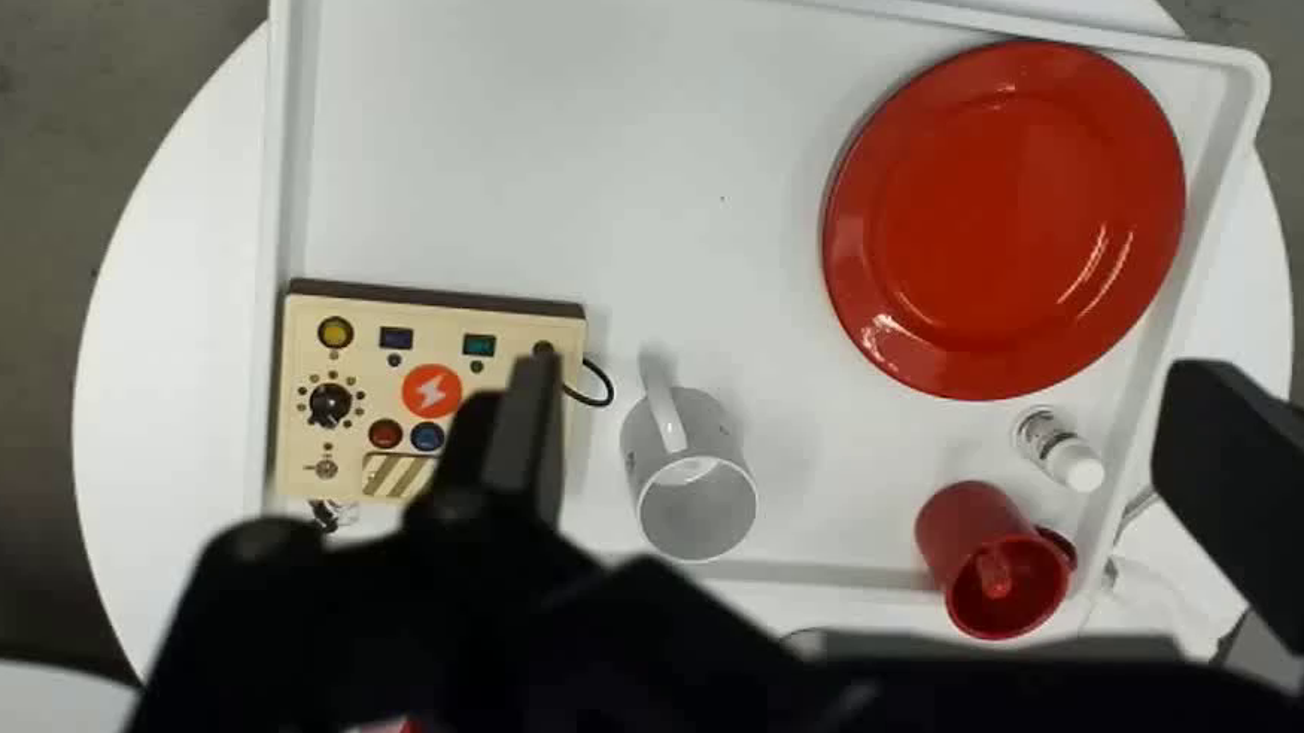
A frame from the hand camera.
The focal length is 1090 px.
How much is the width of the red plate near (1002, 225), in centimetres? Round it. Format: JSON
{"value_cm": 26}
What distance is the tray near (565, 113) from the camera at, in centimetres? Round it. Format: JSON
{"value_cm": 72}
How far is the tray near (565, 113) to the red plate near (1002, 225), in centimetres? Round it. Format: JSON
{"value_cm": 31}
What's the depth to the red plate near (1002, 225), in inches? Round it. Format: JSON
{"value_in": 30}
